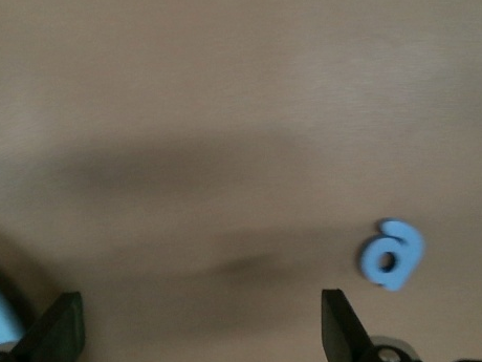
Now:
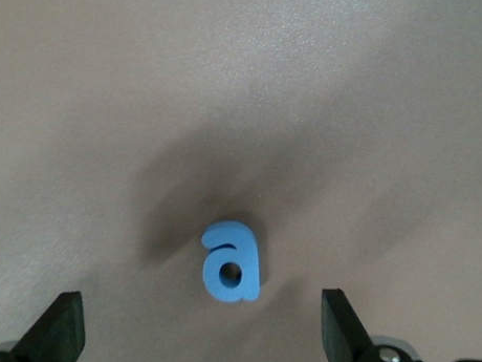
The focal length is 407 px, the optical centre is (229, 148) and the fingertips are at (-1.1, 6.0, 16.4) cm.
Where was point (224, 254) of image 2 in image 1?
[390, 244]
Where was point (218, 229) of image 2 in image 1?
[400, 222]
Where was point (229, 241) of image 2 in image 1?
[401, 235]
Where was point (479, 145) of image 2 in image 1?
out of view
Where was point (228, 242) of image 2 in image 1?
[399, 236]
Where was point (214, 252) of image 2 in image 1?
[383, 239]
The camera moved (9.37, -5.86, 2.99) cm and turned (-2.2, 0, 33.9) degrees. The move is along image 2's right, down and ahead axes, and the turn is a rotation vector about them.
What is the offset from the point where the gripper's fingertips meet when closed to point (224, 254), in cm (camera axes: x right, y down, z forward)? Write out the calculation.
Match in image 1: (390, 244)
Lens distortion: small
Corrected for the turn = (390, 244) rotated by (2.2, 0, -33.9) degrees = (411, 123)
Parallax in x = 411 - 224 = 187 px
Pixels from centre = 411 - 229 = 182 px
Depth = (focal length * move right - pixels from centre * move ahead) / parallax = (407 * 9.37 - 182 * 2.99) / 187 = (3813.59 - 544.18) / 187 = 3269.41 / 187 = 17.5 cm
Right of the camera = (x - centre x) * depth / focal length = (224 - 229) * 17.5 / 407 = -0.2 cm
Down from the camera = (y - centre y) * depth / focal length = (254 - 148) * 17.5 / 407 = 4.6 cm
Offset = (right, down, depth) - fingertips = (-0.2, 4.6, 17.5) - (-1.1, 6.0, 16.4) = (0.9, -1.4, 1.1) cm
Between the fingers? maybe
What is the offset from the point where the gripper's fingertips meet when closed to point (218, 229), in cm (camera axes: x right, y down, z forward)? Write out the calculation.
Match in image 1: (400, 222)
Lens distortion: small
Corrected for the turn = (400, 222) rotated by (2.2, 0, -33.9) degrees = (407, 99)
Parallax in x = 407 - 218 = 189 px
Pixels from centre = 407 - 229 = 178 px
Depth = (focal length * move right - pixels from centre * move ahead) / parallax = (407 * 9.37 - 178 * 2.99) / 189 = (3813.59 - 532.22) / 189 = 3281.37 / 189 = 17.4 cm
Right of the camera = (x - centre x) * depth / focal length = (218 - 229) * 17.4 / 407 = -0.5 cm
Down from the camera = (y - centre y) * depth / focal length = (229 - 148) * 17.4 / 407 = 3.5 cm
Offset = (right, down, depth) - fingertips = (-0.5, 3.5, 17.4) - (-1.1, 6.0, 16.4) = (0.6, -2.5, 1.0) cm
Between the fingers? no
